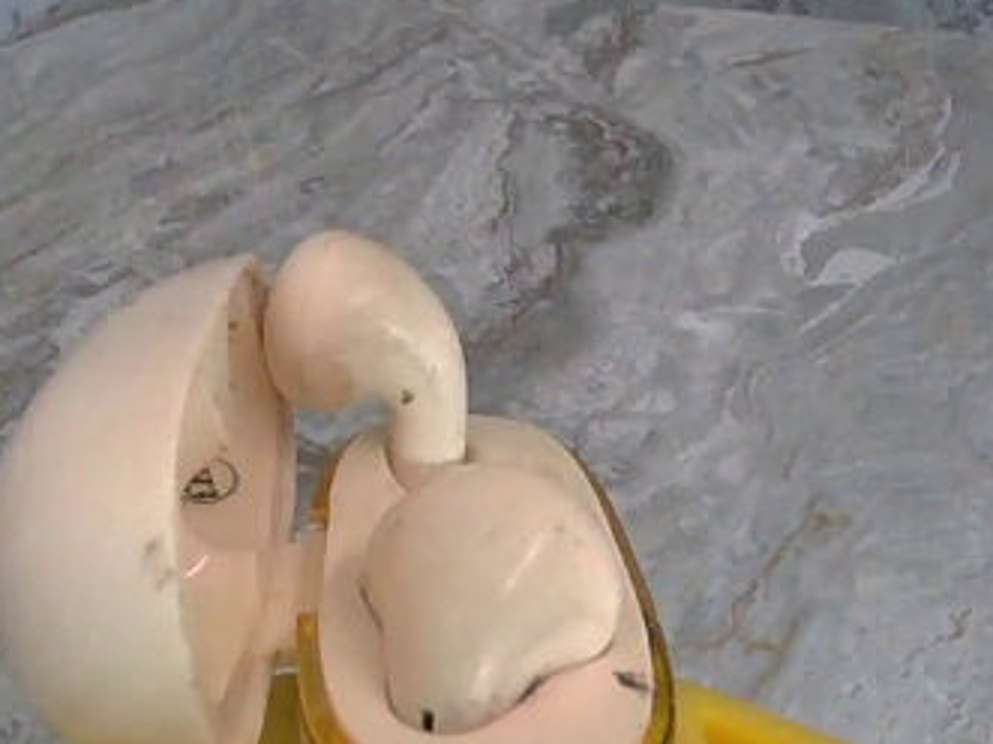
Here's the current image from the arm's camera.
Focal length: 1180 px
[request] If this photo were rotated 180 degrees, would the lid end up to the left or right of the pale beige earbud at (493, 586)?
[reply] Right.
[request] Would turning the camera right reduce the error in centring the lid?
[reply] No.
